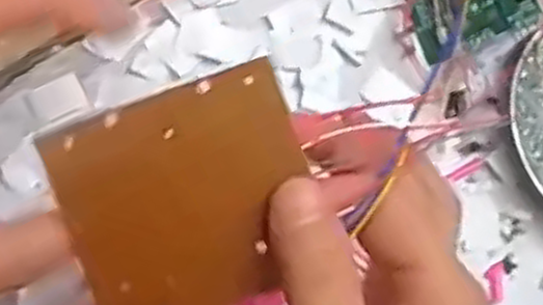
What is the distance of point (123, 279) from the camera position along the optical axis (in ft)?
0.825

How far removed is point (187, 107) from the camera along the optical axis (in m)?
0.241

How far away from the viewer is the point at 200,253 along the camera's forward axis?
251 millimetres

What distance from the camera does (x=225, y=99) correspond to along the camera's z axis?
0.242 m

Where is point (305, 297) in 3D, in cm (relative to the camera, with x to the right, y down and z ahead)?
(0.9, 3.9, 23.2)

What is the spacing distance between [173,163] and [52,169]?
0.112 feet

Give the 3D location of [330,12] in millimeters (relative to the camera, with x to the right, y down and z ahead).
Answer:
(33, -79, 462)

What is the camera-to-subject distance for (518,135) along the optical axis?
442 millimetres

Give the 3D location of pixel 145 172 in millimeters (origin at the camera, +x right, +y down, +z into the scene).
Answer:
(-36, 6, 245)

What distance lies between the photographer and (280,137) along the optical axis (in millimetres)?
247

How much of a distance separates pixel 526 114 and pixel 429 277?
22.5 centimetres

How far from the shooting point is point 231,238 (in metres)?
0.251

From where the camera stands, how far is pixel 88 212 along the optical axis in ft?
0.807

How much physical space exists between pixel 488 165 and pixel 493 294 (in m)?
0.067

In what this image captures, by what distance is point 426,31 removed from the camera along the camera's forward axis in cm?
45.8

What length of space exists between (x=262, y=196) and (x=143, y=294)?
0.045m
